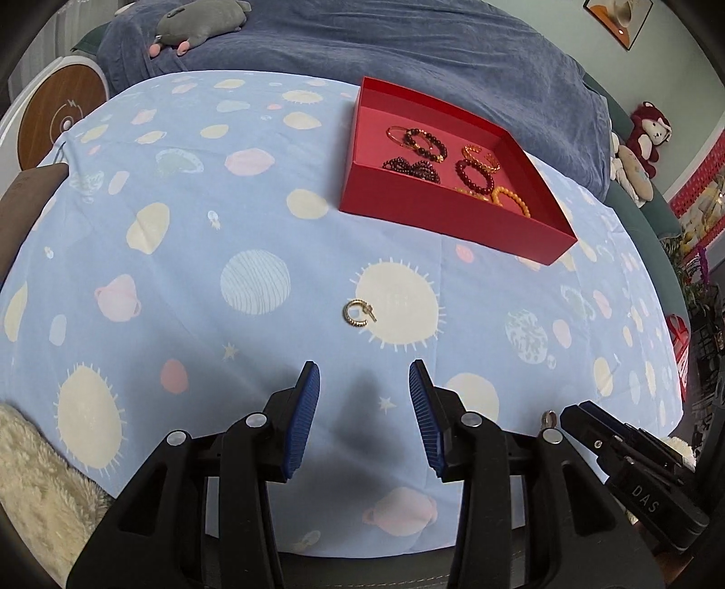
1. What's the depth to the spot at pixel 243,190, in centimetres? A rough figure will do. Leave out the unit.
20
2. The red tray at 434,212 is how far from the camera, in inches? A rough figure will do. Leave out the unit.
8
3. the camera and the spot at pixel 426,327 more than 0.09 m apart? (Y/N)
Y
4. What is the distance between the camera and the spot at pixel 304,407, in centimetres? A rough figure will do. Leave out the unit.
9
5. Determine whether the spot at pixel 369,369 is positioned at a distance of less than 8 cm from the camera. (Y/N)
N
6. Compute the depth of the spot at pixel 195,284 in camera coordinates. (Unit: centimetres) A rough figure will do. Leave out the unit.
16
